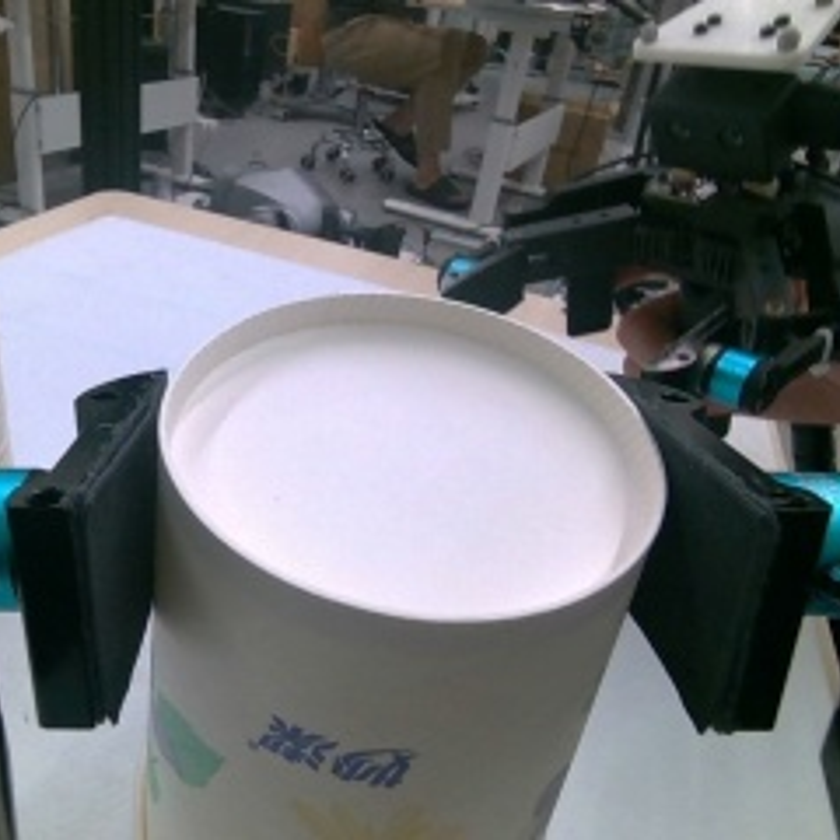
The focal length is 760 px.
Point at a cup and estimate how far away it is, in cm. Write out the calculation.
Position in the image: (418, 488)
Edge pixels: (157, 562), (633, 580)
Apparent size = sqrt((633 - 157)^2 + (580 - 562)^2) = 476 px
Actual size: about 5.0 cm
Distance = focal length * actual size / apparent size = 760 * 5.0 / 476 = 8.0 cm
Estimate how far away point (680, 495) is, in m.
0.085
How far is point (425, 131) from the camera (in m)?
2.953
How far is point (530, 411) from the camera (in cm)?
9.4
